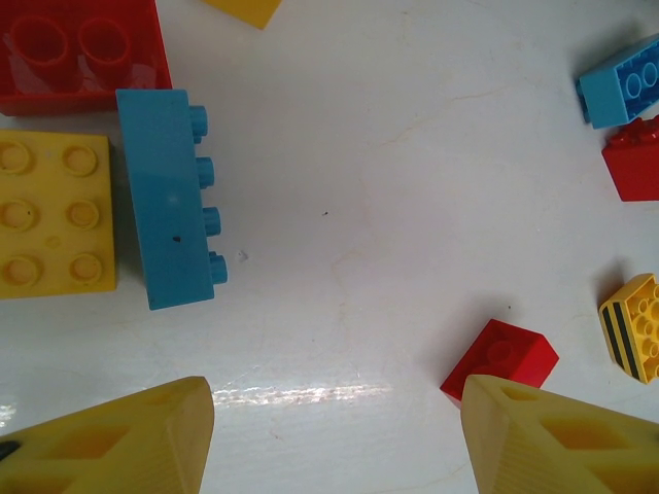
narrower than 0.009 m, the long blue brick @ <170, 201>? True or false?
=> False
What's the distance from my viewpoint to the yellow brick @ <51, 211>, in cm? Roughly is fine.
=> Estimated at 11 cm.
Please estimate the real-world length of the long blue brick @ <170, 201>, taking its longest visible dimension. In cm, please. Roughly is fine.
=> Somewhere around 6 cm.
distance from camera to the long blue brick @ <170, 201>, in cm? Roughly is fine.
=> Roughly 12 cm.
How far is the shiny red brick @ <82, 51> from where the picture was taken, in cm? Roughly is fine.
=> Somewhere near 11 cm.
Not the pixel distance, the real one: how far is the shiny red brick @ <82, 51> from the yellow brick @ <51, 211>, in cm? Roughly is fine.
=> Around 5 cm, point to point.
